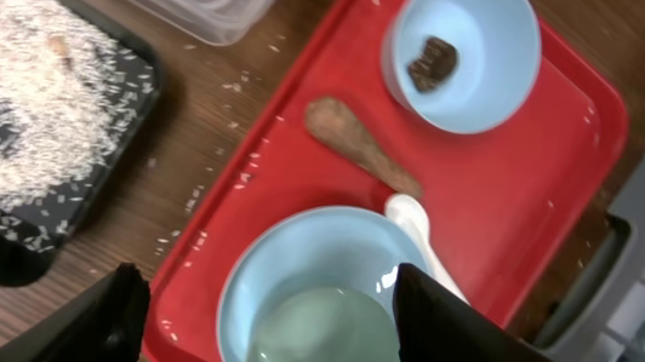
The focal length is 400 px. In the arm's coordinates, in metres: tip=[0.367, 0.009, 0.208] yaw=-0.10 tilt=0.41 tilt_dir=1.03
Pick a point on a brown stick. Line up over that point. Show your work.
Brown stick: pixel (336, 127)
Spot straight below the gripper: (218, 162)
Offset right in the image ≈ 0.084 m
Offset up in the image ≈ 0.030 m
Image right, in the arm's axes = (cos(yaw), sin(yaw)) = (cos(-0.10), sin(-0.10)) = (0.995, -0.100)
Image up, in the arm's axes = (-sin(yaw), cos(yaw)) = (0.100, 0.995)
Move = offset right × image right + offset up × image up = 0.084 × (0.995, -0.100) + 0.030 × (0.100, 0.995) = (0.087, 0.021) m
New position = tip + move = (0.367, 0.009) + (0.087, 0.021) = (0.454, 0.030) m
Distance to move = √(0.087² + 0.021²) = 0.089 m
Lined up before moving (within 0.02 m)? 0.089 ≥ 0.02, so no
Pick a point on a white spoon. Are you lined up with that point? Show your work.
White spoon: pixel (406, 212)
Spot straight below the gripper: (218, 162)
Offset right in the image ≈ 0.155 m
Offset up in the image ≈ -0.042 m
Image right, in the arm's axes = (cos(yaw), sin(yaw)) = (cos(-0.10), sin(-0.10)) = (0.995, -0.100)
Image up, in the arm's axes = (-sin(yaw), cos(yaw)) = (0.100, 0.995)
Move = offset right × image right + offset up × image up = 0.155 × (0.995, -0.100) + (-0.042) × (0.100, 0.995) = (0.150, -0.057) m
New position = tip + move = (0.367, 0.009) + (0.150, -0.057) = (0.517, -0.048) m
Distance to move = √(0.150² + (-0.057)²) = 0.160 m
Lined up (within 0.02 m)? 0.160 ≥ 0.02, so no
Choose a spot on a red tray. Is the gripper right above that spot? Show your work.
Red tray: pixel (511, 179)
Spot straight below the gripper: (218, 162)
Offset right in the image ≈ 0.265 m
Offset up in the image ≈ -0.019 m
Image right, in the arm's axes = (cos(yaw), sin(yaw)) = (cos(-0.10), sin(-0.10)) = (0.995, -0.100)
Image up, in the arm's axes = (-sin(yaw), cos(yaw)) = (0.100, 0.995)
Move = offset right × image right + offset up × image up = 0.265 × (0.995, -0.100) + (-0.019) × (0.100, 0.995) = (0.262, -0.045) m
New position = tip + move = (0.367, 0.009) + (0.262, -0.045) = (0.629, -0.036) m
Distance to move = √(0.262² + (-0.045)²) = 0.266 m
Lined up (within 0.02 m)? 0.266 ≥ 0.02, so no
